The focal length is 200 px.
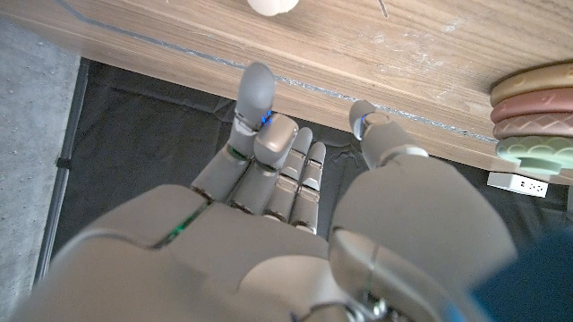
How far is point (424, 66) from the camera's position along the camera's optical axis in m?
0.213

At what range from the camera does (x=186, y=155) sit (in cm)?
56.8

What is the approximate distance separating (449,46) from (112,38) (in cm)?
49.0

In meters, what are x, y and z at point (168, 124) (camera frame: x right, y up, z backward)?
(-0.340, 0.112, -0.561)

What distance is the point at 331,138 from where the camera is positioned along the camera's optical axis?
0.612m

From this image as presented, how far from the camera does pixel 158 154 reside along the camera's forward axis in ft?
1.837

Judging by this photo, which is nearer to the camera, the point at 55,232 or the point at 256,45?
the point at 256,45

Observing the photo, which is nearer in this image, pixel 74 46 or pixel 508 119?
pixel 508 119

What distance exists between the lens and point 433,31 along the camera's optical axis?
165mm

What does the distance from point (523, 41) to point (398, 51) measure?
3.39 inches

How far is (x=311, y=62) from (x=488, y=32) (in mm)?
168

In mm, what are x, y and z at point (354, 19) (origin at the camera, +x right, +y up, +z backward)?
(56, 119, -173)

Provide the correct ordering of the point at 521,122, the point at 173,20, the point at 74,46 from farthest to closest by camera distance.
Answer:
the point at 74,46 > the point at 173,20 > the point at 521,122

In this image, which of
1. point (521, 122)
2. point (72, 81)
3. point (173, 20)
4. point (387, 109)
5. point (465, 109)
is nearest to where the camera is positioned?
point (521, 122)

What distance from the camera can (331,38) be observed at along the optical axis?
20.6 cm

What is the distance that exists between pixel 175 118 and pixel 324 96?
1.413 ft

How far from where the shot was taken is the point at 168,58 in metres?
0.374

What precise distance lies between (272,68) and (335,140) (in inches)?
13.93

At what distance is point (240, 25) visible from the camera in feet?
0.725

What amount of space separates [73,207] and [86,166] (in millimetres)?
109

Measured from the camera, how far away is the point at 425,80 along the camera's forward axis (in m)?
0.240

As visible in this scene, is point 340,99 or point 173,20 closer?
point 173,20

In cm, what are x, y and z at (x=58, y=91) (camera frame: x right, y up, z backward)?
(-59.1, 18.0, -51.0)
